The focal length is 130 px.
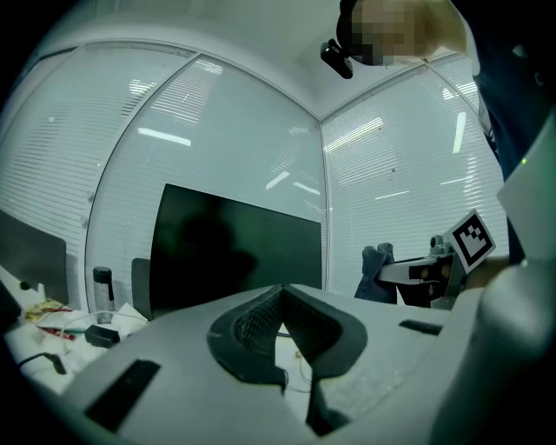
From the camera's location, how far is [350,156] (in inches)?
34.65

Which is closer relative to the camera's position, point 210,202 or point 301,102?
point 210,202

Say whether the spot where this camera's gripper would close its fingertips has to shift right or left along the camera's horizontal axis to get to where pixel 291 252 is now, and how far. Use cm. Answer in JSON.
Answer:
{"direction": "right", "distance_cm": 3.8}

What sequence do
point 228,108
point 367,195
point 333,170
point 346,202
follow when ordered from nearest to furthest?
point 228,108 < point 367,195 < point 346,202 < point 333,170

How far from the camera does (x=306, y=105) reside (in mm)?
1058

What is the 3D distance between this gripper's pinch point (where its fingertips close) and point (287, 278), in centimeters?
37.9

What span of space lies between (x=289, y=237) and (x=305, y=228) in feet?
0.333

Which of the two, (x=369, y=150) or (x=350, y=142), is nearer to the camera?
(x=369, y=150)

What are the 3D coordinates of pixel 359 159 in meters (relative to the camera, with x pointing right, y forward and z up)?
(0.583, 0.821, 0.450)

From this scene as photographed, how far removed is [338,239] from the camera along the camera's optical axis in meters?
0.881

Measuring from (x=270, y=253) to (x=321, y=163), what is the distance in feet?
3.093

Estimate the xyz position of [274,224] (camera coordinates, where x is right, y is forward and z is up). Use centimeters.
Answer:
(-1.8, 45.7, -1.3)

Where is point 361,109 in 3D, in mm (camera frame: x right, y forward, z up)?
(709, 813, 957)

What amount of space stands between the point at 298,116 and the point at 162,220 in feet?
4.136

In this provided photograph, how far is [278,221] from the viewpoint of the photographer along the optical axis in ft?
1.547

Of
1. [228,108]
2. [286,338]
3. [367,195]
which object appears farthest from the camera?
[367,195]

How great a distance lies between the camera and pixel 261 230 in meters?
0.423

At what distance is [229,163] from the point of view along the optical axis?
58.1 centimetres

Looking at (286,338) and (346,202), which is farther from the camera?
(346,202)

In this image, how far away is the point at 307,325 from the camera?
0.237 ft

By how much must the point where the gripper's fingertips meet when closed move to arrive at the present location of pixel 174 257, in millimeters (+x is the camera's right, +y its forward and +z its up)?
(-259, 149, -35)

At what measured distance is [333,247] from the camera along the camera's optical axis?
2.962 ft

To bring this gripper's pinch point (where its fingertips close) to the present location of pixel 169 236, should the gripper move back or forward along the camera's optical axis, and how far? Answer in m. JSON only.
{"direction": "forward", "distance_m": 0.151}

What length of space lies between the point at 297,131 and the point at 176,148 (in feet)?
2.842

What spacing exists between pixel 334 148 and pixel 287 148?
1.606 feet

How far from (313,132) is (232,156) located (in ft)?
2.911

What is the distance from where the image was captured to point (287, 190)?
775 millimetres
